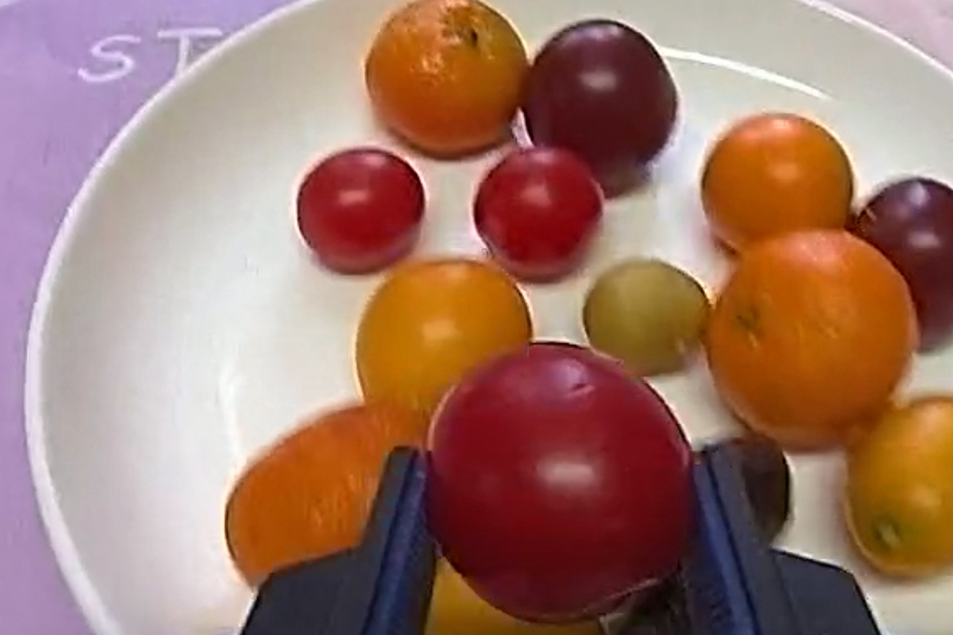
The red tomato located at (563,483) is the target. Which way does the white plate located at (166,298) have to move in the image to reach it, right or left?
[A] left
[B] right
[B] right
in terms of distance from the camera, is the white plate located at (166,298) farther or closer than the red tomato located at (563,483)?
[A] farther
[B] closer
[A] farther
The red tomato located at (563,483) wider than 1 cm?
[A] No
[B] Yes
[B] Yes
